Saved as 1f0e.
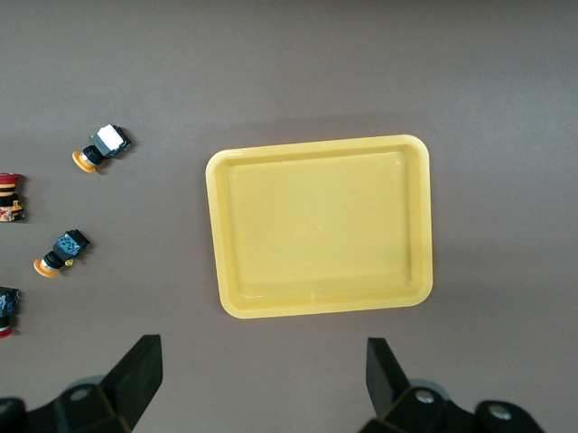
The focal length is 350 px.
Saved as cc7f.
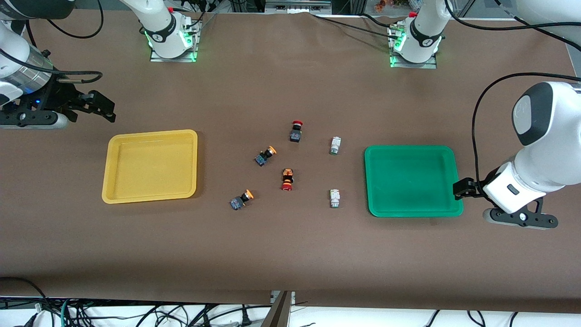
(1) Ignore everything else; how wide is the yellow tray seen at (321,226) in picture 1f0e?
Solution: It's about 0.335 m across.
